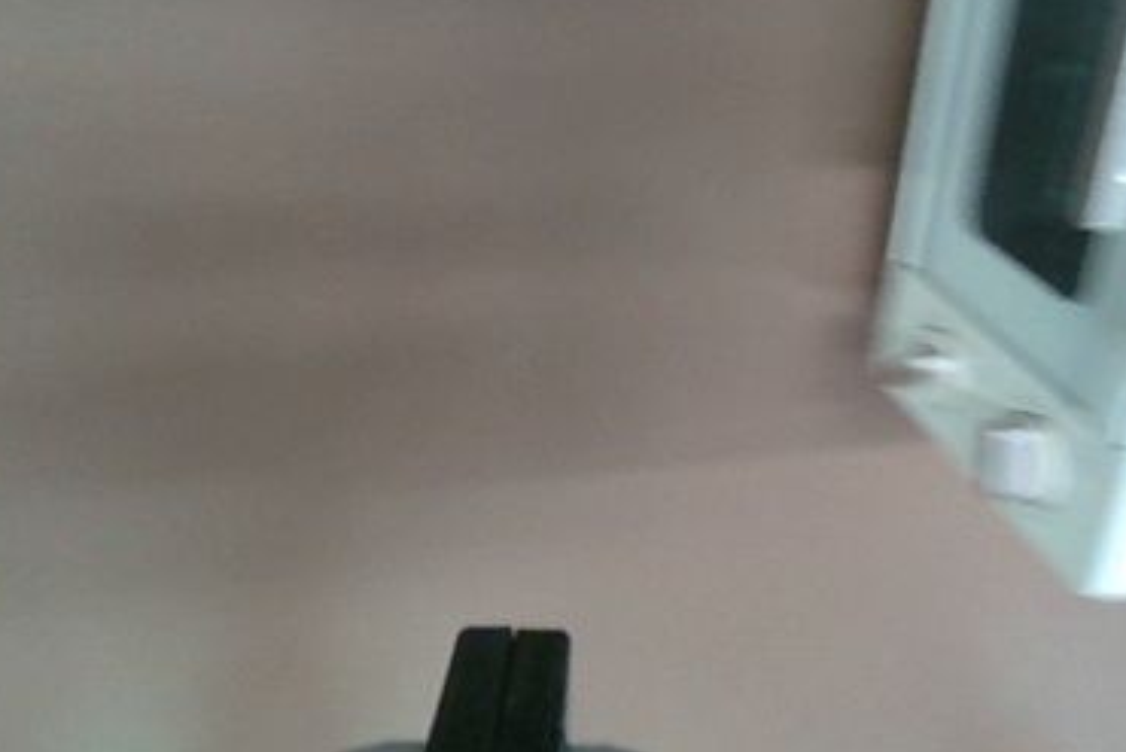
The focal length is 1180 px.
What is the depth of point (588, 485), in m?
0.59
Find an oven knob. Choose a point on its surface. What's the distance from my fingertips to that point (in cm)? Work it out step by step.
Where the fingertips would meet: pixel (530, 676), depth ≈ 15.5 cm
Oven knob: pixel (1021, 446), depth ≈ 45.6 cm
Forward = object depth − fingertip depth = 45.6 − 15.5 = 30.1 cm
Right of the fingertips ≈ 17.2 cm
Down from the fingertips ≈ 1.4 cm
Straight-line distance = √(forward² + right² + down²) = √(30.1² + 17.2² + 1.4²) = 34.7 cm
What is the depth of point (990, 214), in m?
0.51
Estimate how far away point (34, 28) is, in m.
0.44
